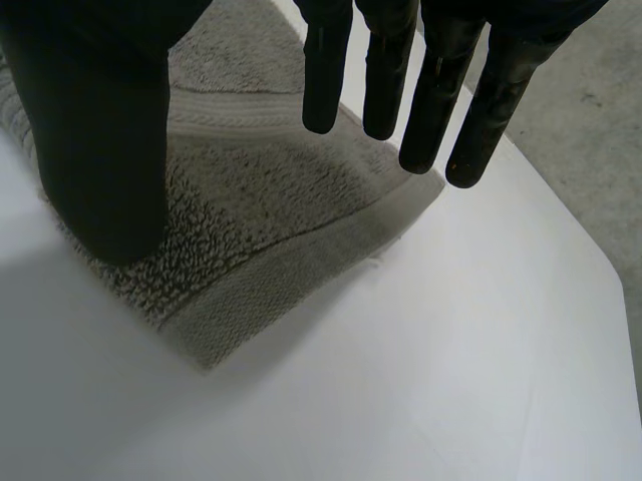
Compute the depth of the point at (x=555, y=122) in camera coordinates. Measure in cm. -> 56.0 centimeters
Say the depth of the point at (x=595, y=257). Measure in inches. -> 21.1 inches
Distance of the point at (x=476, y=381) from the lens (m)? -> 0.220 meters
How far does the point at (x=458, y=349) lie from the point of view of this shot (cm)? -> 22.4 centimeters
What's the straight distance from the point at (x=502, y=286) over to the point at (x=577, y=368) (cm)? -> 9.6 centimeters
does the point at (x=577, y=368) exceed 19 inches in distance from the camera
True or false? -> false
